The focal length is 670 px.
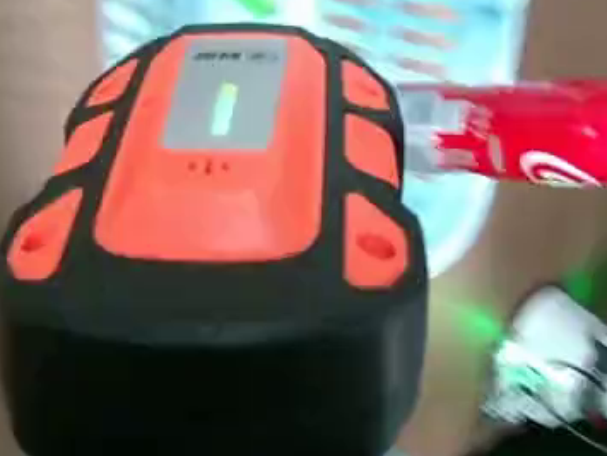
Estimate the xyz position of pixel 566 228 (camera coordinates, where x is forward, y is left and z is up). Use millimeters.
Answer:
(917, -355, 1)

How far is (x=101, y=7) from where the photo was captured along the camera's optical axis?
0.431 meters

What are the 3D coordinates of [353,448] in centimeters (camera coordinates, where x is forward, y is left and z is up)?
(7.9, -0.6, -2.6)

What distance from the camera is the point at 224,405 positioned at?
0.073m

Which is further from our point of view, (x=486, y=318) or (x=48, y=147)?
(x=486, y=318)

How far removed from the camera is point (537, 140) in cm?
38.2

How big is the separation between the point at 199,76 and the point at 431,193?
409mm

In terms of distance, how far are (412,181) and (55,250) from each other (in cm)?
45.0

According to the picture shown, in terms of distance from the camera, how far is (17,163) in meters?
0.437

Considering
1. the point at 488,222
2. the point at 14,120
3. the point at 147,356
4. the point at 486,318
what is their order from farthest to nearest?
the point at 486,318 → the point at 488,222 → the point at 14,120 → the point at 147,356

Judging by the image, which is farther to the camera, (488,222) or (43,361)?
(488,222)

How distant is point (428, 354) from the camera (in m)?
0.833

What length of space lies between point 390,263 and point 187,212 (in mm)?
26

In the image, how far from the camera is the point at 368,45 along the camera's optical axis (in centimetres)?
51.3

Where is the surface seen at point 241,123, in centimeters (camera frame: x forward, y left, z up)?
(9.7, 0.9, 1.5)

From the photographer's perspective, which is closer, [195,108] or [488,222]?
[195,108]

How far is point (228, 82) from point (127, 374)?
52 mm

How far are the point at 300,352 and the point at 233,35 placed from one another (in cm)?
6.9

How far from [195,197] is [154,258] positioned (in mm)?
11

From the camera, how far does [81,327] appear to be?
7.1cm

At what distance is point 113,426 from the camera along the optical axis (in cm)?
7.5

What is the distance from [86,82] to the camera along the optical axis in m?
0.444

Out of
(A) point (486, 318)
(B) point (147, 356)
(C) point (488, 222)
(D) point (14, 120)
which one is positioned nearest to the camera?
(B) point (147, 356)
